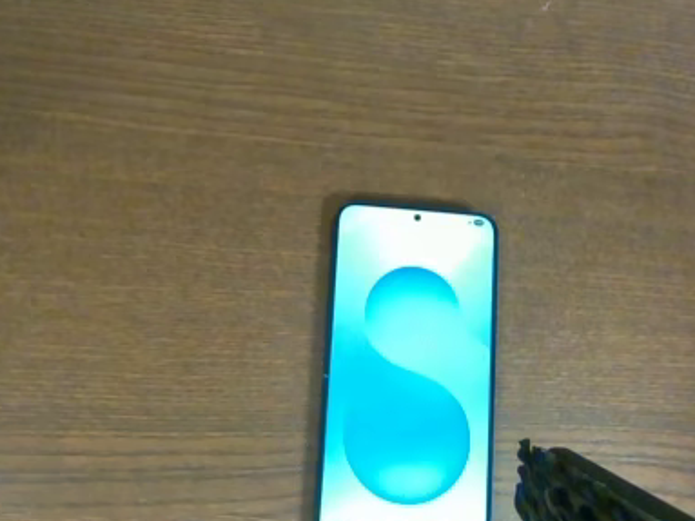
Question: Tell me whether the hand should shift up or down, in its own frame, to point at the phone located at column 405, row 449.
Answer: down

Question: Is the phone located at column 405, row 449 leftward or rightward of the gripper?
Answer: right

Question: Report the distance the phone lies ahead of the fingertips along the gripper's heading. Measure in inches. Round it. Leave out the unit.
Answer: 5

